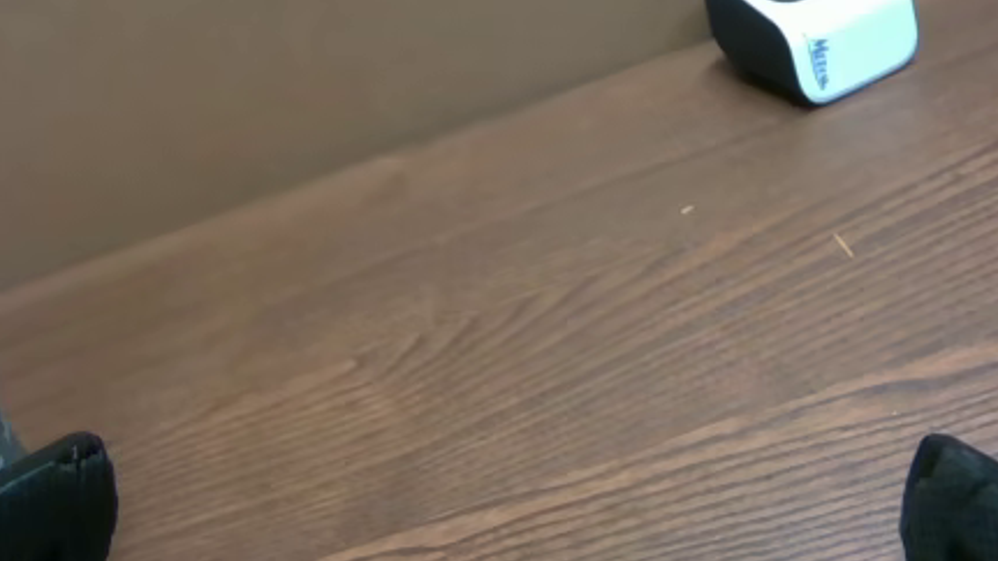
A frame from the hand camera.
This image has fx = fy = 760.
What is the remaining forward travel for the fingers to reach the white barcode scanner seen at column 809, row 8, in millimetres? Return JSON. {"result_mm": 395}
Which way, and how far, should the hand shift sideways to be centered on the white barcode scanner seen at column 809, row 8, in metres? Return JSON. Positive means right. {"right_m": 0.191}
